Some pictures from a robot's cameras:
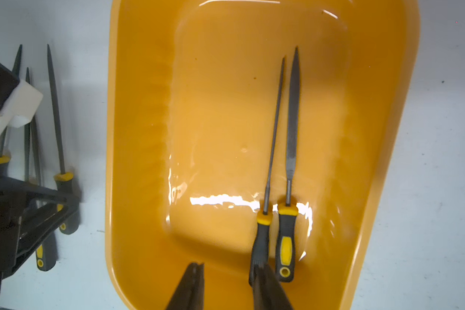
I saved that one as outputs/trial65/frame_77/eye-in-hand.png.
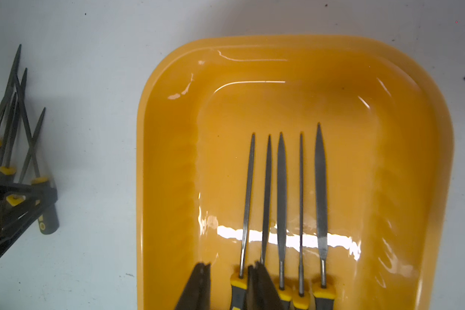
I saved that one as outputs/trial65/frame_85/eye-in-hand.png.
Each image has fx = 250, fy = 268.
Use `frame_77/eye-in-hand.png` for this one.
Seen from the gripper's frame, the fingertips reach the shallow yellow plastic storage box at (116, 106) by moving 0.073 m left, 0.029 m up and 0.094 m forward.
